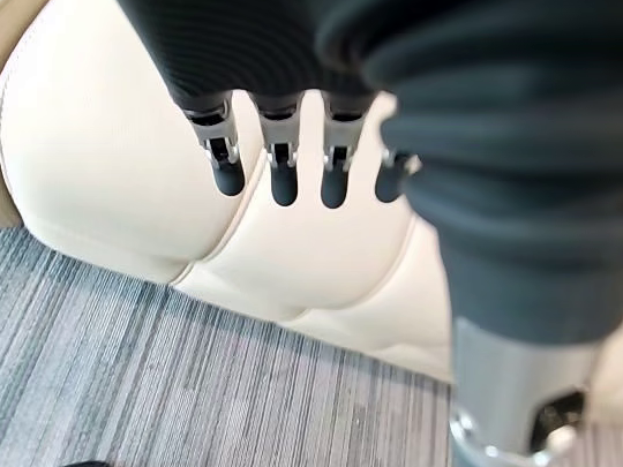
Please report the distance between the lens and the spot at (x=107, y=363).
Roughly 59.5cm from the viewpoint.
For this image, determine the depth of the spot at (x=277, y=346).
Around 70.8cm.
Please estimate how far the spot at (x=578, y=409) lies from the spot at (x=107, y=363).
Roughly 67.5cm.
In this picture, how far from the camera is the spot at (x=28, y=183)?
About 32.4cm.
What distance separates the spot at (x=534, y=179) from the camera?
Around 4.9cm.
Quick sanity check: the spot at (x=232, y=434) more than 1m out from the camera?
nope
